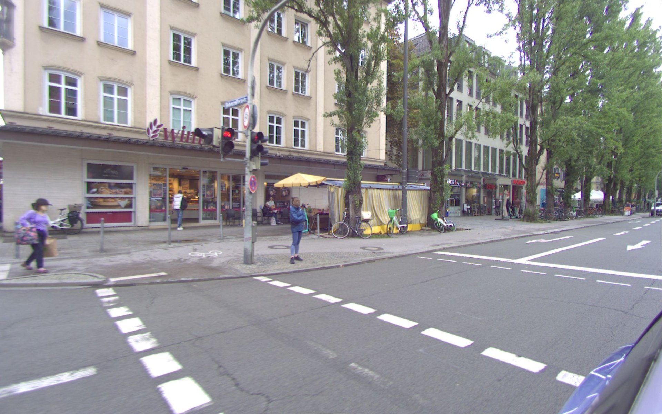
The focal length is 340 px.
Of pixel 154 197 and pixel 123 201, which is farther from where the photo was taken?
pixel 154 197

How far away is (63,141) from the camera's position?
12191 millimetres

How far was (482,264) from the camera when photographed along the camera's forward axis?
8343 millimetres

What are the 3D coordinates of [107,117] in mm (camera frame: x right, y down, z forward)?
(-9407, -3548, 14693)

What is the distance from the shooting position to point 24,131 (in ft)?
37.5

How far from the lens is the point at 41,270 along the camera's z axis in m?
7.13

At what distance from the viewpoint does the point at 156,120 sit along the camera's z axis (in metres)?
14.5

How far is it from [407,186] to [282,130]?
7835 millimetres

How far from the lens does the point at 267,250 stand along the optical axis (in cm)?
1018

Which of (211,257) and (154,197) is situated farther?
(154,197)

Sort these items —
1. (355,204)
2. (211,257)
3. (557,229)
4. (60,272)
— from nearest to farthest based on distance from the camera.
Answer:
(60,272) → (211,257) → (355,204) → (557,229)

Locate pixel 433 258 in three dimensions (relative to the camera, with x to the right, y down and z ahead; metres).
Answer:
(2.93, 1.46, 9.34)

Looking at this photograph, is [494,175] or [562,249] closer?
[562,249]

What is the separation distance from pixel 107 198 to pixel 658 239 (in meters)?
23.1

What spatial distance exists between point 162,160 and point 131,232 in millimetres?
3412

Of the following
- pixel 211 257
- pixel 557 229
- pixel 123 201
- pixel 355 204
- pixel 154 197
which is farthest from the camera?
pixel 557 229

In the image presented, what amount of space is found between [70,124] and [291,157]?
9646 millimetres

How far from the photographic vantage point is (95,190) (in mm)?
14001

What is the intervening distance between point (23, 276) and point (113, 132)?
9.48 meters

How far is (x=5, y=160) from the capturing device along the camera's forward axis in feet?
39.9

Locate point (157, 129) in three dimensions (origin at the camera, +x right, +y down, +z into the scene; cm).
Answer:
(-706, -293, 1425)

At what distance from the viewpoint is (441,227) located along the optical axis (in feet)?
58.3

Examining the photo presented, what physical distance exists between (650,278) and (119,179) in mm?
17150
